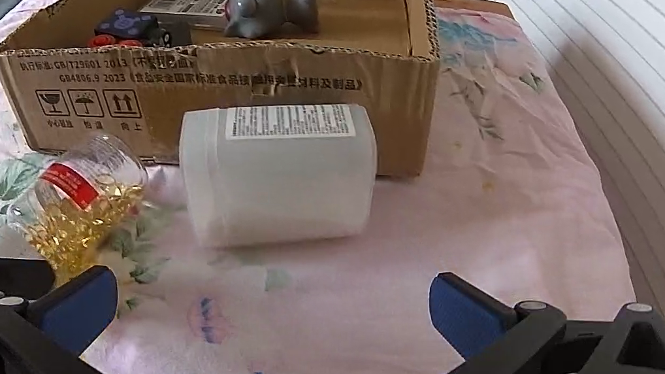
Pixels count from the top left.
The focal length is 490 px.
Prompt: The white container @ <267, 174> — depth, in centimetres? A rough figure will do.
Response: 20

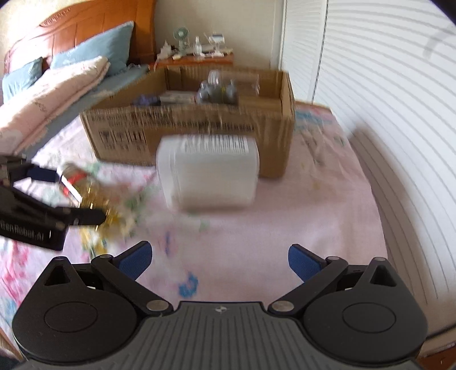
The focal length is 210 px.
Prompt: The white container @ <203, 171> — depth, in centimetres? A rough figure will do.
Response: 17

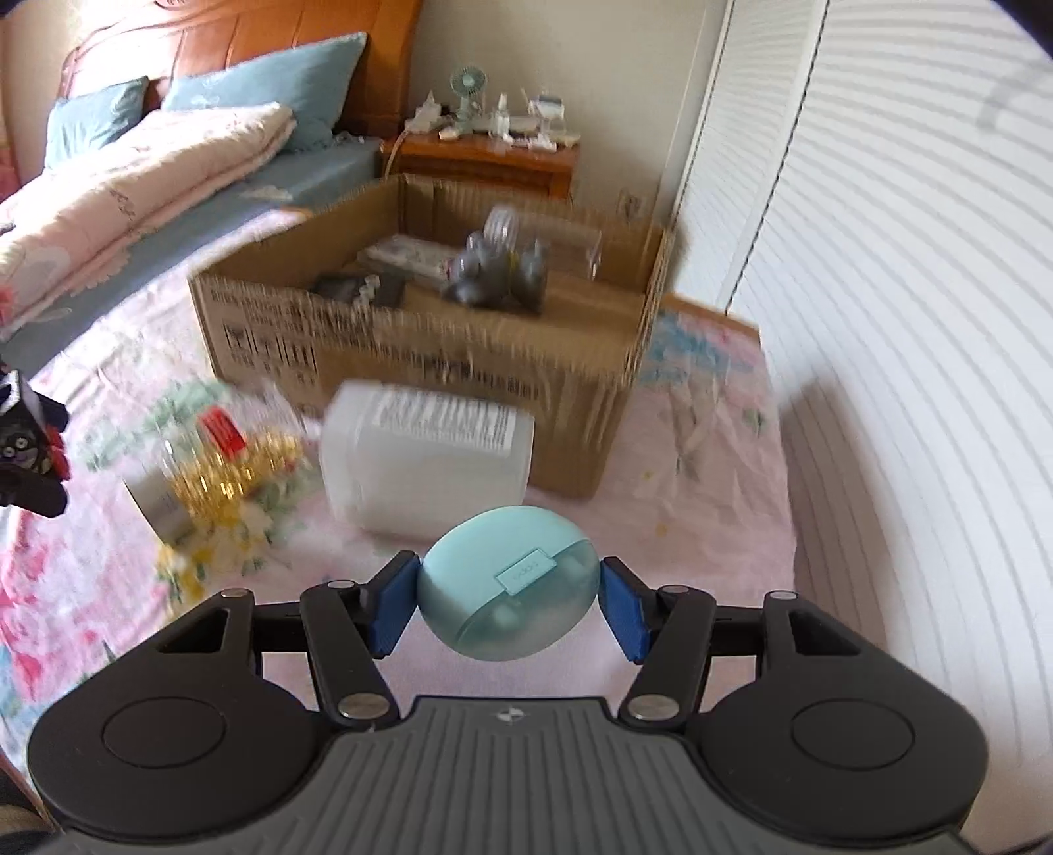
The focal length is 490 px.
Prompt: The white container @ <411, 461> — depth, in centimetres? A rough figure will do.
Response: 18

